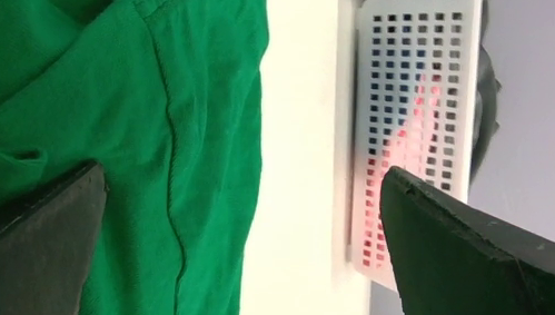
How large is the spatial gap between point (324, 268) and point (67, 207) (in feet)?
1.14

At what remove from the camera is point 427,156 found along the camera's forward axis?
449 mm

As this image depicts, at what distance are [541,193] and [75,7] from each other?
659 mm

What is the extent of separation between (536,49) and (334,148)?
1.157ft

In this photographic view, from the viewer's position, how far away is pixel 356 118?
48.5 centimetres

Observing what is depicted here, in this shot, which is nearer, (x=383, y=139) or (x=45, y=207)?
(x=45, y=207)

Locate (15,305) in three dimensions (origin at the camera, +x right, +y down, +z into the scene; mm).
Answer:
(-51, 29, 92)

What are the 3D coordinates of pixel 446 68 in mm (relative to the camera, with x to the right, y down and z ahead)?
(144, -77, 420)

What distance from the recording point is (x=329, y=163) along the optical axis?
0.42 m

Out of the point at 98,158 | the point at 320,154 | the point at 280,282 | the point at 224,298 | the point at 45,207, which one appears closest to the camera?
the point at 45,207

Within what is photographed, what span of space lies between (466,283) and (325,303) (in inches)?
14.69

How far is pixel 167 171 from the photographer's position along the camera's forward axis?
17.1 cm

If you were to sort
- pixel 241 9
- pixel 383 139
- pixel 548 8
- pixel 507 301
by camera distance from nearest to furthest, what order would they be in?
pixel 507 301, pixel 241 9, pixel 383 139, pixel 548 8

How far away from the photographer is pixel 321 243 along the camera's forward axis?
0.42 metres

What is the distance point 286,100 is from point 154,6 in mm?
161

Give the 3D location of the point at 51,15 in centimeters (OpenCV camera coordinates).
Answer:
(-6.0, -3.8, 12.1)

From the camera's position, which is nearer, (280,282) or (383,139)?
(280,282)

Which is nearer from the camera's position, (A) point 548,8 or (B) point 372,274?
(B) point 372,274

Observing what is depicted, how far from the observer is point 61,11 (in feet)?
0.42

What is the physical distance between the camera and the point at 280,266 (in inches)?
12.95

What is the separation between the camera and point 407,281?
0.13 meters

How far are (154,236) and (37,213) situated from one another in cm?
7.0

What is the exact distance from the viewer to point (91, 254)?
0.14m
